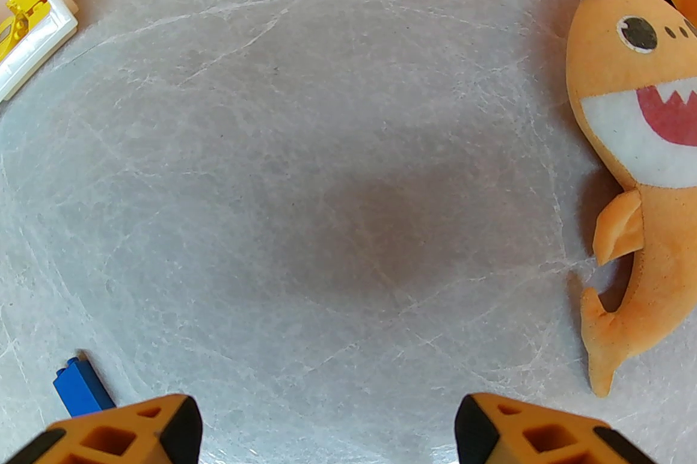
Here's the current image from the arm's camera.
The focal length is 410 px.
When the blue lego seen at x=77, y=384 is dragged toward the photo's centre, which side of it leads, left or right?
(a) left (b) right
b
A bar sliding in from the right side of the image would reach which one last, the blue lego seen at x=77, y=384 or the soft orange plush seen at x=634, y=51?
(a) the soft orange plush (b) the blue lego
b
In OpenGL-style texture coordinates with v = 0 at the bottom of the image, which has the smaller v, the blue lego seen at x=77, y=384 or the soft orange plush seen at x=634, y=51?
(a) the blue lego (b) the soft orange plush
a
